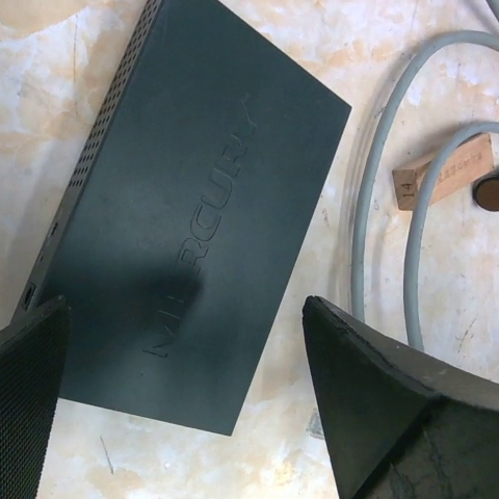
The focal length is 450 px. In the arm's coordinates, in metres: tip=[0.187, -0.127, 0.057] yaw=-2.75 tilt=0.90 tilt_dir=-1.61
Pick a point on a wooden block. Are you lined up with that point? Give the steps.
Wooden block: at (469, 165)
Going straight down, the gripper lands at: (157, 296)
Offset right in the picture ≈ 0.207 m
Offset up in the picture ≈ 0.062 m
Picture right, in the arm's axes = (cos(yaw), sin(yaw)) = (cos(-2.75), sin(-2.75)) = (-0.924, -0.382)
Picture up, in the arm's axes = (-sin(yaw), cos(yaw)) = (0.382, -0.924)
Move = offset right * picture right + offset up * picture up = 0.207 * (-0.924, -0.382) + 0.062 * (0.382, -0.924) = (-0.168, -0.136) m
New position = tip + move = (0.187, -0.127) + (-0.168, -0.136) = (0.019, -0.263) m
Distance to move = sqrt((-0.168)^2 + (-0.136)^2) = 0.216 m
Lined up (within 0.02 m)? 0.216 >= 0.02, so no
